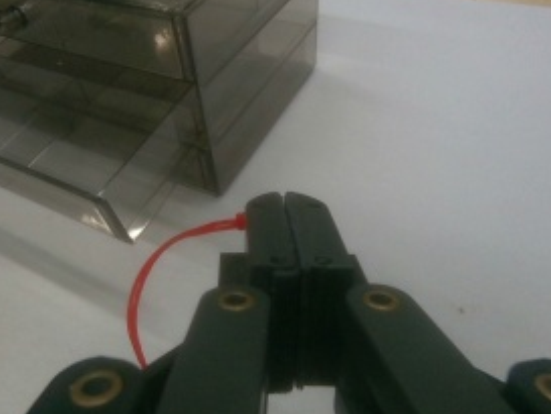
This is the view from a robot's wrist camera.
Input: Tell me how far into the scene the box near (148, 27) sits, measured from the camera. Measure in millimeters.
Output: approx. 169 millimeters
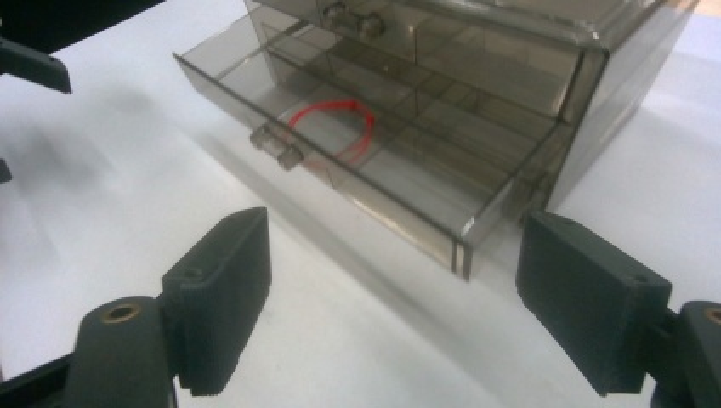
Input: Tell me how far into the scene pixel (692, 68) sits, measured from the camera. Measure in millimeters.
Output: approx. 256 millimeters
